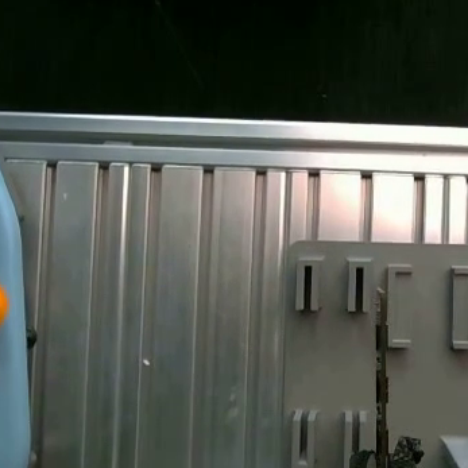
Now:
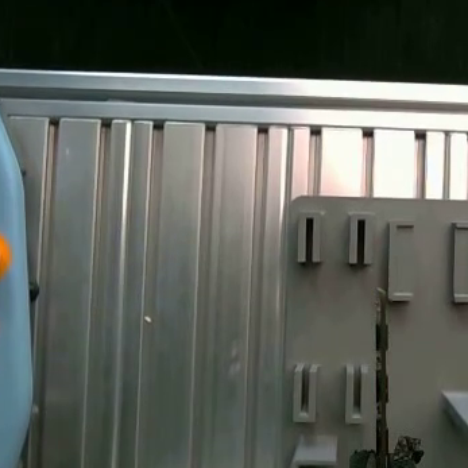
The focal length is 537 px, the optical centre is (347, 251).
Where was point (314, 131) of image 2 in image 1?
[313, 174]
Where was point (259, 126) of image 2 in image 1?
[257, 169]
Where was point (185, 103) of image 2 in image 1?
[183, 145]
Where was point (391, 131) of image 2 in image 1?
[390, 174]
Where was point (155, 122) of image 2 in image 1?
[153, 165]
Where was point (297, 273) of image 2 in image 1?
[295, 319]
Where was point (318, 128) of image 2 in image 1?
[317, 171]
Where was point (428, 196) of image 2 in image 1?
[427, 240]
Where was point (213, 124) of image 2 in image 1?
[211, 167]
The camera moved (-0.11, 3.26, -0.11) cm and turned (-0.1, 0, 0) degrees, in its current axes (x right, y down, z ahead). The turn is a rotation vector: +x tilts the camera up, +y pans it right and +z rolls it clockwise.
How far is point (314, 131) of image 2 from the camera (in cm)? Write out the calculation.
In image 1: (313, 174)
Lens distortion: small
Without the rotation = (313, 174) rotated by (0.1, 0, 0) degrees = (313, 173)
Parallax in y = 173 - 131 = 42 px
Pixels from centre = 173 - 251 = -78 px
Depth = (focal length × move down - pixels from centre × move ahead) / parallax = (537 × 3.26 - (-78) × (-0.11)) / 42 = (1750.62 - 8.58) / 42 = 1742.04 / 42 = 41.5 cm
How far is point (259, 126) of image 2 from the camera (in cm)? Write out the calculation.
In image 1: (257, 169)
Lens distortion: small
Without the rotation = (257, 169) rotated by (0.1, 0, 0) degrees = (257, 168)
Parallax in y = 168 - 126 = 42 px
Pixels from centre = 168 - 251 = -83 px
Depth = (focal length × move down - pixels from centre × move ahead) / parallax = (537 × 3.26 - (-83) × (-0.11)) / 42 = (1750.62 - 9.13) / 42 = 1741.49 / 42 = 41.5 cm
